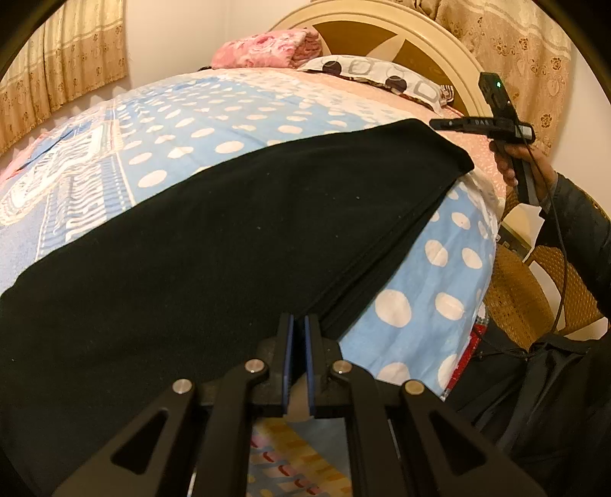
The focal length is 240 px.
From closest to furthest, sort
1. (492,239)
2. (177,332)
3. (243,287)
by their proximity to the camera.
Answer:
(177,332)
(243,287)
(492,239)

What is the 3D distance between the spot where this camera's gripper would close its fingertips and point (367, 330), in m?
0.045

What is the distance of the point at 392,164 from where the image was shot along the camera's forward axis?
235 mm

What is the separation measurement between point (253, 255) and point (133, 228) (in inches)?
3.72

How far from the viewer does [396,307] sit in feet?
0.496

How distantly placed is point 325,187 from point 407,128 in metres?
0.219

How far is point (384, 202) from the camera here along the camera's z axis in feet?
0.638

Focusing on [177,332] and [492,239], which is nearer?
[177,332]

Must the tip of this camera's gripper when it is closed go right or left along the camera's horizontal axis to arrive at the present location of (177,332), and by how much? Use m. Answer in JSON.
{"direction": "left", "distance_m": 0.064}

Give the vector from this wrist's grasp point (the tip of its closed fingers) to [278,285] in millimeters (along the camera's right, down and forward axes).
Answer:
(-11, -21, 3)

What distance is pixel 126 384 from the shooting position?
86mm

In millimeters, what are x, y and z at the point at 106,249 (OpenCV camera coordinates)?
(-136, -9, 124)

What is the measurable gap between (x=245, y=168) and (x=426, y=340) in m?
0.196

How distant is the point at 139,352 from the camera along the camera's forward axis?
0.097 m

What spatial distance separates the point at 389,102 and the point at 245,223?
0.633m

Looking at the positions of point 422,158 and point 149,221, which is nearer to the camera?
point 149,221

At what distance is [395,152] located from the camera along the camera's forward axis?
0.830 ft

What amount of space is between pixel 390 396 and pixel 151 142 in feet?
1.194

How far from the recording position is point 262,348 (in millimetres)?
91

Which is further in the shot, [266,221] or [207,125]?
[207,125]

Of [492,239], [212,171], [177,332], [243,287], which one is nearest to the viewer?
[177,332]

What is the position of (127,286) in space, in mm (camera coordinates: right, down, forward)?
(-104, 16, 114)

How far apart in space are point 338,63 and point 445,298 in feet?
3.148

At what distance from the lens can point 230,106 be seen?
0.331 metres

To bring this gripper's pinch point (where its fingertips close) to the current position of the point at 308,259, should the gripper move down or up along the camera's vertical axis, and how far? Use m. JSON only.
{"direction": "up", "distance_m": 0.036}

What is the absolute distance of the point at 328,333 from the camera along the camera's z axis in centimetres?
12.8

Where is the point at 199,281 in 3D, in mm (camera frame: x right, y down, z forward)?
(-56, 12, 125)
